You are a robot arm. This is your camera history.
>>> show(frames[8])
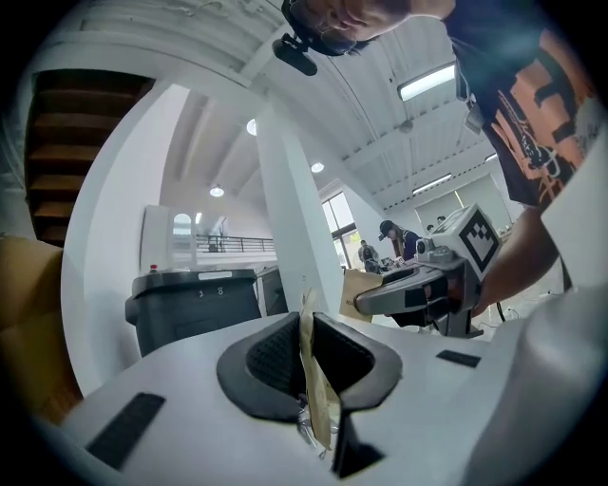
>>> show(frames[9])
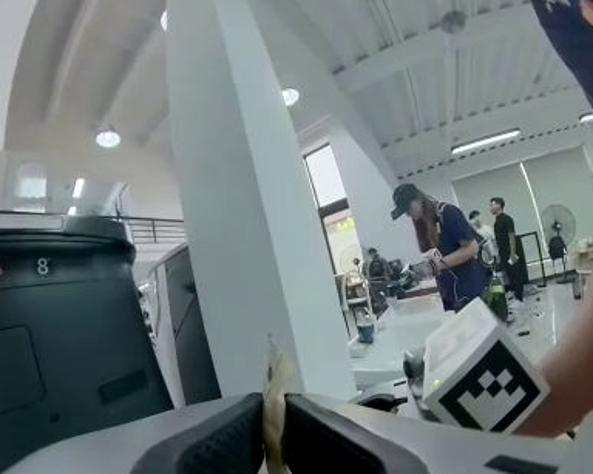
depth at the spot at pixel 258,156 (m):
0.4
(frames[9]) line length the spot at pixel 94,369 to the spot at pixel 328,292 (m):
0.5
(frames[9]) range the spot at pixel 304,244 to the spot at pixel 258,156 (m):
0.2
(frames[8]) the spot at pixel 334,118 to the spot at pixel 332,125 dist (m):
0.1
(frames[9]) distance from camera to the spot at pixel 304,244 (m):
0.4
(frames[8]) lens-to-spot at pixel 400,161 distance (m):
2.5
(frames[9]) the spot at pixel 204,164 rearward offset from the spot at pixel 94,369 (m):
0.2
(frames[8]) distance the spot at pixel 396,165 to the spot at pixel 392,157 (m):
0.4
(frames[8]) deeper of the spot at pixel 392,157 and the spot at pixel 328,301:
spot at pixel 392,157
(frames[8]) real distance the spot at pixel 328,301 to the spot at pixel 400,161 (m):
3.3
